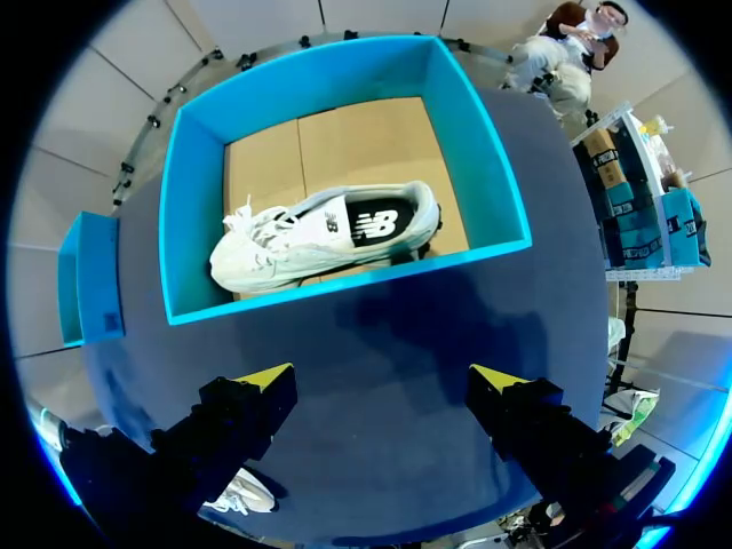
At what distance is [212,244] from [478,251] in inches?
13.36

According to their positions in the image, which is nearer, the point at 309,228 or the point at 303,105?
the point at 309,228

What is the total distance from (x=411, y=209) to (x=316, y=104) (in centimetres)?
24.1

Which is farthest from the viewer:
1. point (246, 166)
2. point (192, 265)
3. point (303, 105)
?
point (246, 166)

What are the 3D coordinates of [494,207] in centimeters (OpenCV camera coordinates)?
(11.9, -7.8, 22.7)

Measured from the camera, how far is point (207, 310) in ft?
0.581

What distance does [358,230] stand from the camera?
0.898ft

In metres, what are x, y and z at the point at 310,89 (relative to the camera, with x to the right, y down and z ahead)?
(-0.104, -0.279, 0.257)

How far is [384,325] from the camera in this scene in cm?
32.1

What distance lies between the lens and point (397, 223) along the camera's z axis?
274 millimetres

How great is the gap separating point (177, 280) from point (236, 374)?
19.1 cm

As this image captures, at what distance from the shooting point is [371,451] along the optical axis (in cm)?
31.9

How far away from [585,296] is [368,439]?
45.4 centimetres

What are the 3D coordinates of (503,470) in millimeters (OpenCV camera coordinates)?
(242, 378, 321)

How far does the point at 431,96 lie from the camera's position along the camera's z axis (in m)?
0.284

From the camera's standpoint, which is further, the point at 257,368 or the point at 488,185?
the point at 257,368

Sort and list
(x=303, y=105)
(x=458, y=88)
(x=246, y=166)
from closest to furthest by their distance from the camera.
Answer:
1. (x=458, y=88)
2. (x=303, y=105)
3. (x=246, y=166)

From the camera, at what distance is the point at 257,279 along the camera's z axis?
0.808 ft

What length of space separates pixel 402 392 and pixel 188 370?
1.270ft

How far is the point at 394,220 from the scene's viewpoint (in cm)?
27.4

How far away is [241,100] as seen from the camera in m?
0.226

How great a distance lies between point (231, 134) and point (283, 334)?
1.128 ft

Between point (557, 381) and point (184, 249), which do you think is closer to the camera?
point (184, 249)
